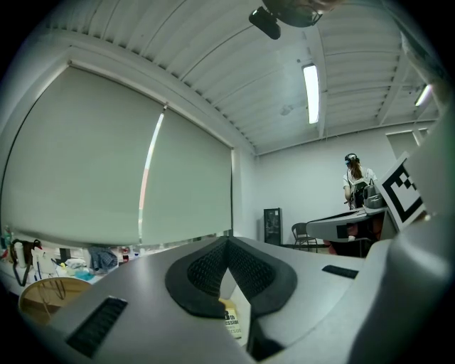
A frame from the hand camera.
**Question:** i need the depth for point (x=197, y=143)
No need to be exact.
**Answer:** 1.7 m.

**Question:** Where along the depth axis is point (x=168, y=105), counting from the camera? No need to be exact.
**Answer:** 1.3 m.

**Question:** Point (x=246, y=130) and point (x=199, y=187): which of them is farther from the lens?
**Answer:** Point (x=246, y=130).

